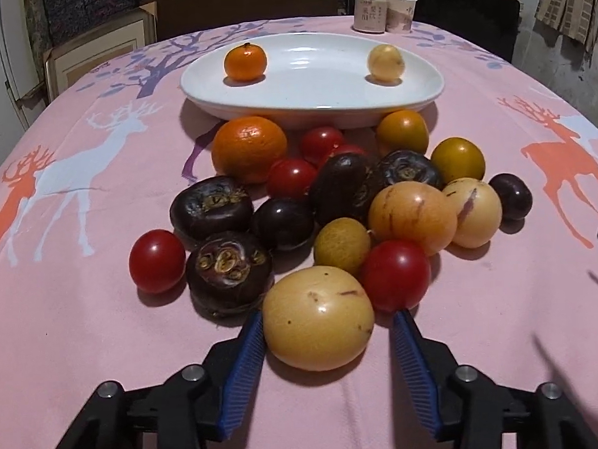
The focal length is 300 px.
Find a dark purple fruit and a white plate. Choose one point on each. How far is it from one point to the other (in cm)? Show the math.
Dark purple fruit: pixel (283, 223), depth ≈ 13.6 cm
White plate: pixel (315, 81), depth ≈ 28.2 cm
Gap across the image ≈ 15.9 cm
Depth gap = 28.2 − 13.6 = 14.6 cm
Straight-line distance = √(gap across the image² + depth gap²) = √(15.9² + 14.6²) = 21.6 cm
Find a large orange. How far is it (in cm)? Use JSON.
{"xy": [245, 148], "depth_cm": 15.9}
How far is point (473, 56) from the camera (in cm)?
42.9
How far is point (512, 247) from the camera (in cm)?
16.0
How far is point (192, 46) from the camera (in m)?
0.443
